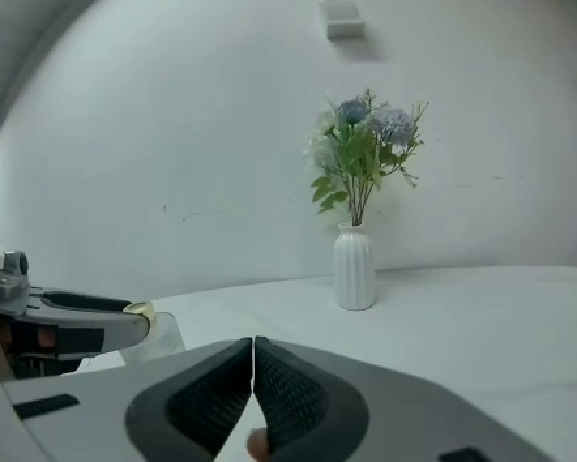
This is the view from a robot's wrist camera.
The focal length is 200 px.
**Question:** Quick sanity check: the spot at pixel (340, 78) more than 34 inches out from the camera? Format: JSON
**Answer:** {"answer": false}

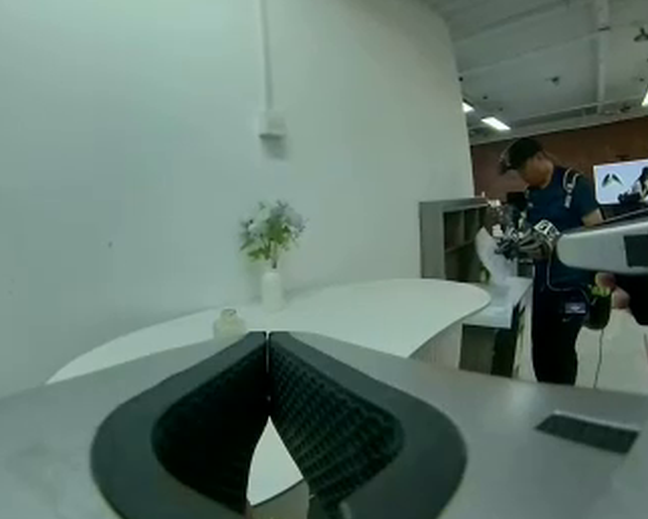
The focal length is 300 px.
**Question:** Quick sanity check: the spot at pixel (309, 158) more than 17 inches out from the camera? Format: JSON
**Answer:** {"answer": true}

